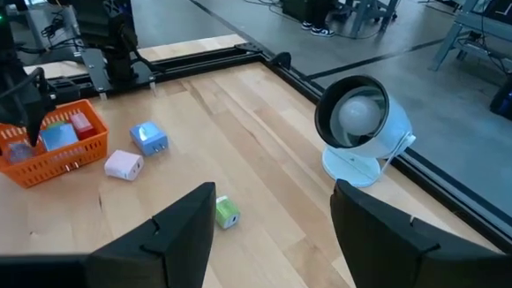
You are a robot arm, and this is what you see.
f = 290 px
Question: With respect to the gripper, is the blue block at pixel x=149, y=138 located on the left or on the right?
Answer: Left.

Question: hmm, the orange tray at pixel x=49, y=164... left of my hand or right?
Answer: Left.

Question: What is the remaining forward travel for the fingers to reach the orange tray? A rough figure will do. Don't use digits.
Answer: Twenty-nine centimetres.

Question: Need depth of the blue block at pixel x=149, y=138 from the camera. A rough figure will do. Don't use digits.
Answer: Fifty centimetres.

